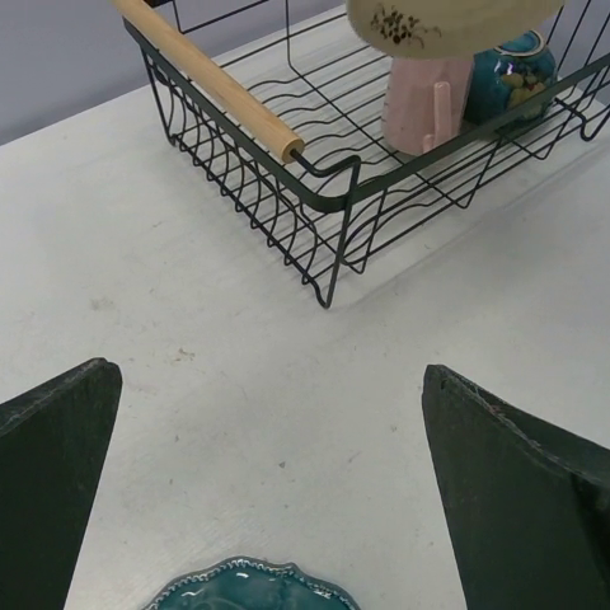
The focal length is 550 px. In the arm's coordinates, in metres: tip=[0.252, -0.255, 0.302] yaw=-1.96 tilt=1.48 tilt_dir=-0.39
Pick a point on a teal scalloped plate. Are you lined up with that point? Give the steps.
Teal scalloped plate: pixel (247, 583)
Going straight down, the gripper lands at: (271, 560)
Error right in the picture ≈ -0.015 m
Error up in the picture ≈ -0.017 m
Picture right, in the arm's axes = (cos(yaw), sin(yaw)) = (cos(-1.96), sin(-1.96)) = (-0.379, -0.925)
Picture up, in the arm's axes = (-sin(yaw), cos(yaw)) = (0.925, -0.379)
Move = error right × picture right + error up × picture up = -0.015 × (-0.379, -0.925) + (-0.017) × (0.925, -0.379) = (-0.010, 0.020) m
Goal = tip + move = (0.252, -0.255) + (-0.010, 0.020) = (0.242, -0.235) m
Distance to move = √((-0.010)² + 0.020²) = 0.022 m
Lined up (within 0.02 m)? 0.022 ≥ 0.02, so no
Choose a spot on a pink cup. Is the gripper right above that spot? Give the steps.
Pink cup: pixel (430, 81)
Going straight down, the gripper lands at: (271, 560)
Error right in the picture ≈ 0.135 m
Error up in the picture ≈ 0.389 m
Picture right, in the arm's axes = (cos(yaw), sin(yaw)) = (cos(-1.96), sin(-1.96)) = (-0.379, -0.925)
Picture up, in the arm's axes = (-sin(yaw), cos(yaw)) = (0.925, -0.379)
Move = error right × picture right + error up × picture up = 0.135 × (-0.379, -0.925) + 0.389 × (0.925, -0.379) = (0.309, -0.272) m
Goal = tip + move = (0.252, -0.255) + (0.309, -0.272) = (0.561, -0.527) m
Distance to move = √(0.309² + (-0.272)²) = 0.412 m
Lined up (within 0.02 m)? 0.412 ≥ 0.02, so no
